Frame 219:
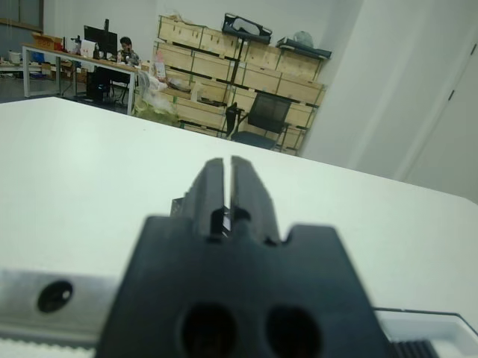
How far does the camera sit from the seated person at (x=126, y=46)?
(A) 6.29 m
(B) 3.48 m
(B)
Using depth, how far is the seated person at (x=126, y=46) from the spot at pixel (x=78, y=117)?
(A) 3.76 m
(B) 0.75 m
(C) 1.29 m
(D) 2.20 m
(A)
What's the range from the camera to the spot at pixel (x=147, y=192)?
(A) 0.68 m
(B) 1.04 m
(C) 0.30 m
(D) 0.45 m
(C)
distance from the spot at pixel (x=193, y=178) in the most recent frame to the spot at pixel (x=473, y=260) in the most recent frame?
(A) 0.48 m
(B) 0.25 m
(A)
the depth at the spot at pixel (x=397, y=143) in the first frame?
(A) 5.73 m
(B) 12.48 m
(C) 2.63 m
(C)
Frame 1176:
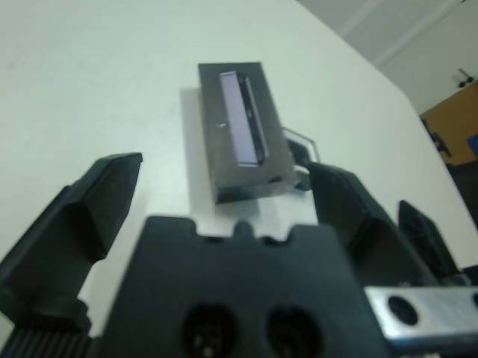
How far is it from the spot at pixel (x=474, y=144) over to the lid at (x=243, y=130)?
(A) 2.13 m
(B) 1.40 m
(A)
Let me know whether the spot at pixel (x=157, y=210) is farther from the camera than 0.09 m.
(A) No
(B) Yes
(B)
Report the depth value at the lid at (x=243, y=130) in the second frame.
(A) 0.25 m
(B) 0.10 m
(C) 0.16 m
(C)
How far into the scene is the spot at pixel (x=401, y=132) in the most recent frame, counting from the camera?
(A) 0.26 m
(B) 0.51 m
(B)
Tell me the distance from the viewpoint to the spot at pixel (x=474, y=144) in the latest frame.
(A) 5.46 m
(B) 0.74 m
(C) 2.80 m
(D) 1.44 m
(D)
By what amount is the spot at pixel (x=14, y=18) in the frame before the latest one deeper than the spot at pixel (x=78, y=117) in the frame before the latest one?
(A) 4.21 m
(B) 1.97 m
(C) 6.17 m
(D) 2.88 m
(D)
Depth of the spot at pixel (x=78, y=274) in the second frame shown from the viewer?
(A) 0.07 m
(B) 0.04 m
(A)
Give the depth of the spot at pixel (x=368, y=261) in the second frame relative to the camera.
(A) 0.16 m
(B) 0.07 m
(B)
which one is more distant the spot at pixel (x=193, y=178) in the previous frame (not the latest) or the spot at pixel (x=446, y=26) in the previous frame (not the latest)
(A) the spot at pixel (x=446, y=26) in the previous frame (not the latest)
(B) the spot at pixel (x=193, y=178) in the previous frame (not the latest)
(A)
